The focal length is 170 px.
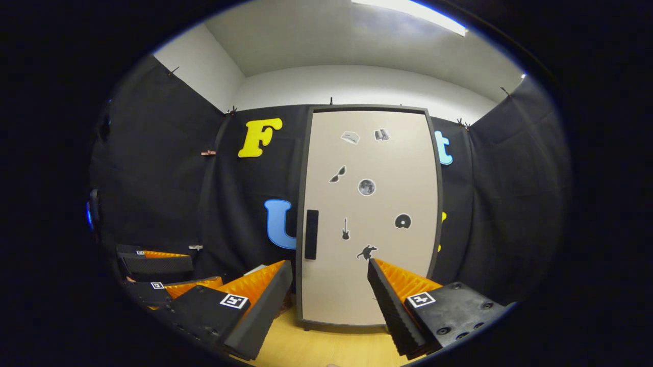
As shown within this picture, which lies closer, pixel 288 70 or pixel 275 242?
pixel 275 242

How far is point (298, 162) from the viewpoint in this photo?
37.59 inches

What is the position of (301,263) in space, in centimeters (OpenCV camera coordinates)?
(-7.2, 24.2, 41.1)

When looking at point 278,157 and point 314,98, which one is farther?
point 314,98

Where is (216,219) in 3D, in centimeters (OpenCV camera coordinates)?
(-74.7, 24.4, 90.1)

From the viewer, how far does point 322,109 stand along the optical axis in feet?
1.636

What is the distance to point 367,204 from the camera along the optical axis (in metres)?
0.409

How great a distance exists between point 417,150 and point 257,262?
102.1 cm

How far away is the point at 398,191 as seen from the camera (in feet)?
1.294

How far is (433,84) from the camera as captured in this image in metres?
1.158

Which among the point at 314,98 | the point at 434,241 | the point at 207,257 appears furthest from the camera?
the point at 314,98

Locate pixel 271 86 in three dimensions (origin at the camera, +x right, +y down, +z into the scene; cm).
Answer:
(-62.7, -128.3, 141.7)

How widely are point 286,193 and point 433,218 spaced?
0.755 metres

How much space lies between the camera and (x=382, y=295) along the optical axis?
86mm

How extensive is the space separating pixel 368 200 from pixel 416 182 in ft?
0.459

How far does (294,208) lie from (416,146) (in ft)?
2.319

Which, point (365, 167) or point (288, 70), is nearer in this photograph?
point (365, 167)

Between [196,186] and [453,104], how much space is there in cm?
237.6

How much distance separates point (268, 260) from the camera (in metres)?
0.836

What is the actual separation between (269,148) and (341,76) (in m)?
1.220

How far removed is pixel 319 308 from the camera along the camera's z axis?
14.72 inches

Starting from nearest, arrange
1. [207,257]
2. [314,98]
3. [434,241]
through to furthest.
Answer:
[434,241] < [207,257] < [314,98]

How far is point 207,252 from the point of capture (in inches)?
32.48
